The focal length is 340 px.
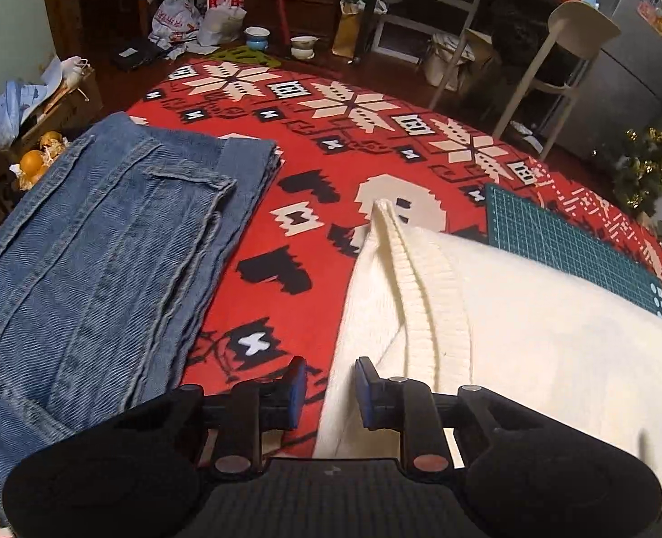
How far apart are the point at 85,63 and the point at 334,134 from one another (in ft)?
4.212

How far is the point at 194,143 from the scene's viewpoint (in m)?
0.215

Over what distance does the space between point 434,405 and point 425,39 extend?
1.874 metres

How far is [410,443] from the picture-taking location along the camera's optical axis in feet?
0.215

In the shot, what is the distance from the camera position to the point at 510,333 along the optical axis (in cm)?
18.7

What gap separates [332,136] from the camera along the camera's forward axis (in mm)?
271

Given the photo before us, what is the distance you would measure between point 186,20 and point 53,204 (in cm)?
186.1

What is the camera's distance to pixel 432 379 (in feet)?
0.523

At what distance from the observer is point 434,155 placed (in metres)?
0.283

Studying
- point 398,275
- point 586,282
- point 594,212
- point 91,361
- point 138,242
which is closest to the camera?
point 91,361

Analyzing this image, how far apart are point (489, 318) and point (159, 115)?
0.315 m

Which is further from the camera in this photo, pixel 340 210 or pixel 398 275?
pixel 340 210

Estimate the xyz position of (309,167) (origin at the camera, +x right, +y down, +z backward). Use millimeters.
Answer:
(-16, -77, -246)

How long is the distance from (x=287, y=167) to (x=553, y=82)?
1079mm

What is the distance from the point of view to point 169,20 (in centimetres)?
127.5

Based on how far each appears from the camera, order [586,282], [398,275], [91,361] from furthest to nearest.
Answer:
[586,282] > [398,275] > [91,361]

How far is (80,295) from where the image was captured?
5.33 inches

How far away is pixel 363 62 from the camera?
1.415 metres

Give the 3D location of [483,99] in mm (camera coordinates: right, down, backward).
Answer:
(660, -750, -1231)

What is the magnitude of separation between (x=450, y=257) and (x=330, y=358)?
9.8 centimetres

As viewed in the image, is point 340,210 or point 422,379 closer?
point 422,379

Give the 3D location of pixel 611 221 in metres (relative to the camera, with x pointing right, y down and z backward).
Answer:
(0.350, -0.066, -0.309)

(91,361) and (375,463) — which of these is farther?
(91,361)
